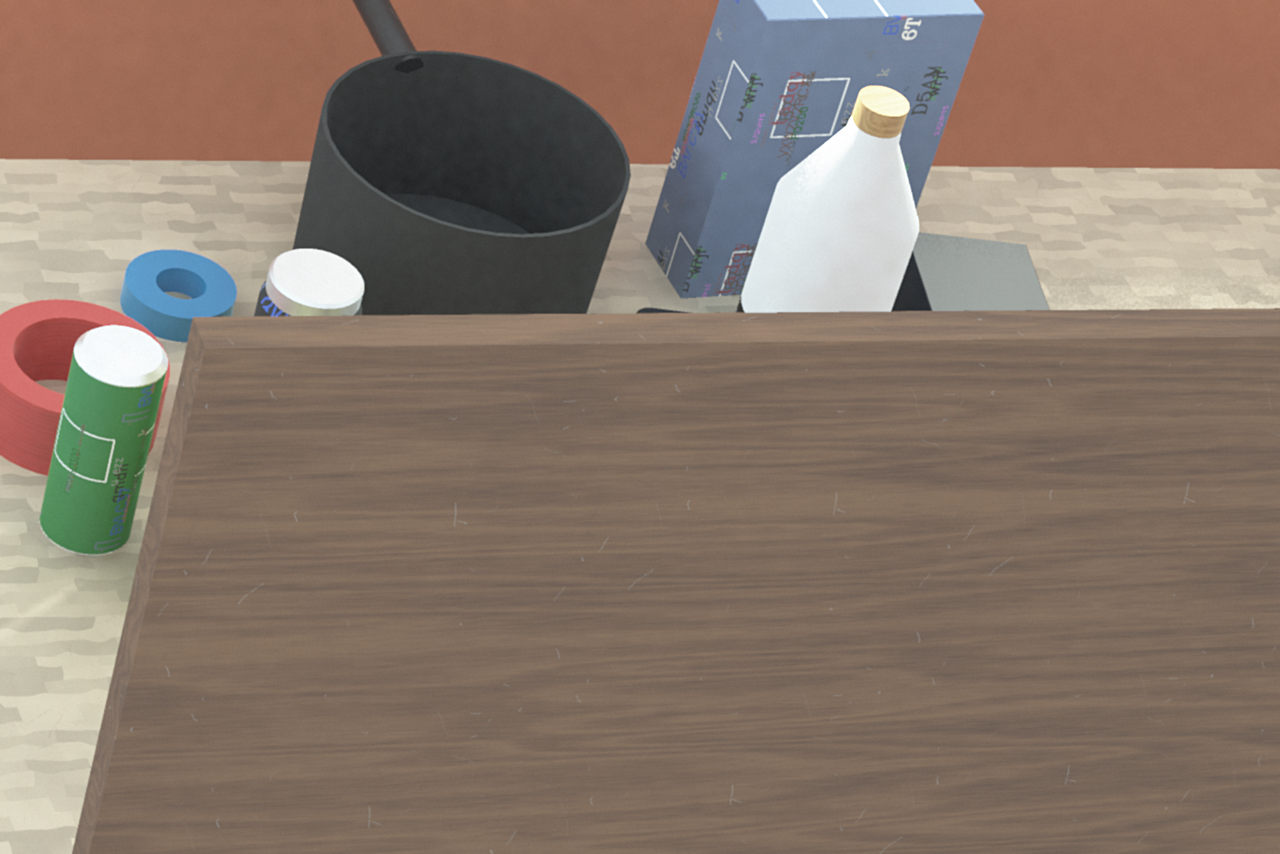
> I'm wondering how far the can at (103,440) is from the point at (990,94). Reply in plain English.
It comes to 3.3 feet.
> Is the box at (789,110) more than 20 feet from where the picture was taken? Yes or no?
no
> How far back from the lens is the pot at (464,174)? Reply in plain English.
Somewhere near 8.9 feet.
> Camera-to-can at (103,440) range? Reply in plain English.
Around 7.5 feet.
